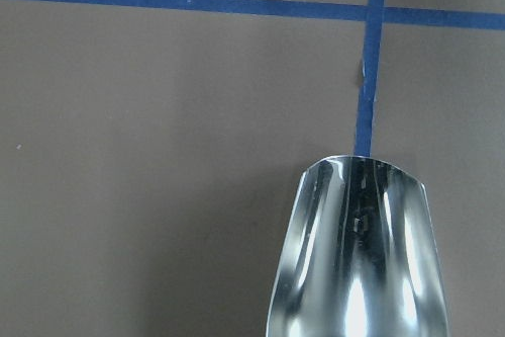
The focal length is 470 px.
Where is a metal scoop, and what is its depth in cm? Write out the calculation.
Position in the image: (358, 309)
Edge pixels: (279, 266), (438, 266)
Size in pixels = 438 - 279 = 159 px
True size ≈ 9.0 cm
Distance = focal length · true size / size in pixels = 470 · 9.0 / 159 = 26.6 cm
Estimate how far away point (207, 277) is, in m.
0.298
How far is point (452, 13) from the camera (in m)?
0.286
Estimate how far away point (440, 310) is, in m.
0.261
